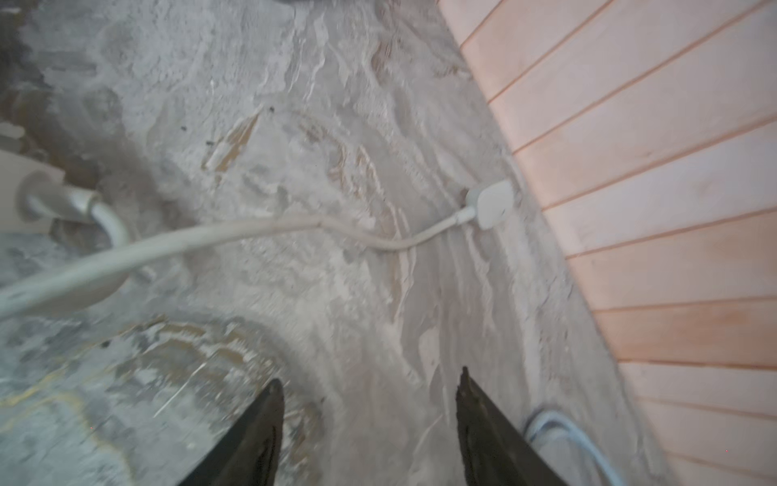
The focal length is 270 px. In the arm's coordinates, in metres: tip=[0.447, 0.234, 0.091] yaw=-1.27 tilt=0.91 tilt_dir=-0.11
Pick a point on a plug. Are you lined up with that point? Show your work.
Plug: pixel (492, 203)
Where the gripper would land if lowered vertically: (314, 374)
Offset right in the picture ≈ 0.149 m
Offset up in the picture ≈ 0.131 m
Picture right, in the arm's axes = (cos(yaw), sin(yaw)) = (cos(-1.27), sin(-1.27)) = (0.296, -0.955)
Picture up, in the arm's axes = (-sin(yaw), cos(yaw)) = (0.955, 0.296)
Move = offset right × picture right + offset up × picture up = 0.149 × (0.296, -0.955) + 0.131 × (0.955, 0.296) = (0.169, -0.104) m
Goal = tip + move = (0.447, 0.234) + (0.169, -0.104) = (0.616, 0.130) m
Distance to move = √(0.169² + (-0.104)²) = 0.198 m
Lined up (within 0.02 m)? 0.198 ≥ 0.02, so no
